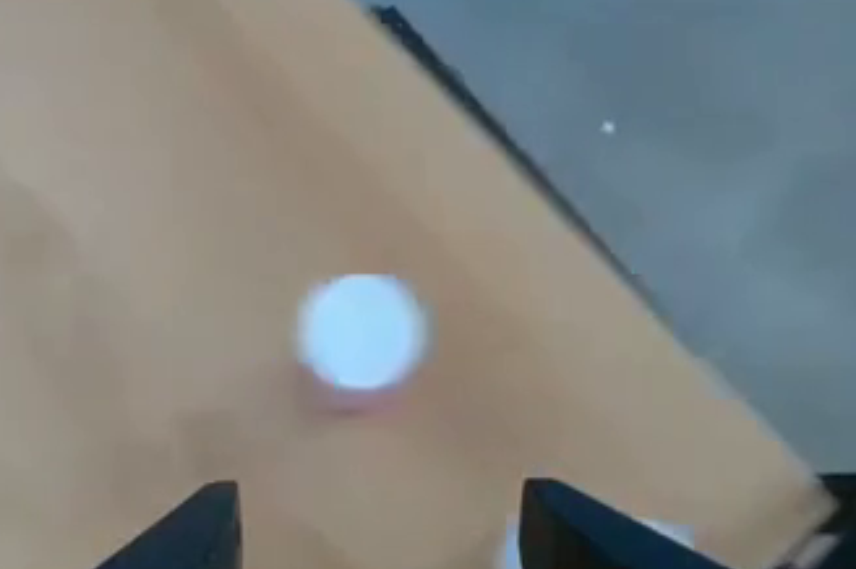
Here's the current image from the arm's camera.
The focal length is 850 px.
The approach-axis offset between the TCP and the pink bottle is 0.081m.
